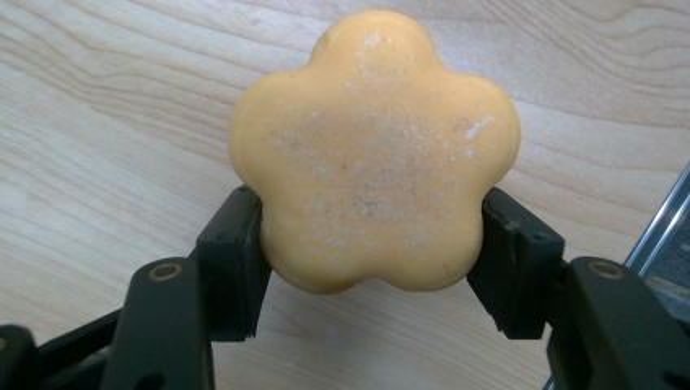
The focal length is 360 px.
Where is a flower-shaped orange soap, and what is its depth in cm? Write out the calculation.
Pixel: (375, 155)
Endpoints: (259, 79), (478, 251)
Span in the image = √((478 − 259)² + (251 − 79)²) = 278 px
Real span ≈ 5.9 cm
Distance from the camera = focal length × real span ÷ span in the image = 360 × 5.9 ÷ 278 = 7.6 cm
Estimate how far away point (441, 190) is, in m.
0.073
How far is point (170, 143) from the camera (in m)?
0.127
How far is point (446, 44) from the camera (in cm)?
12.3
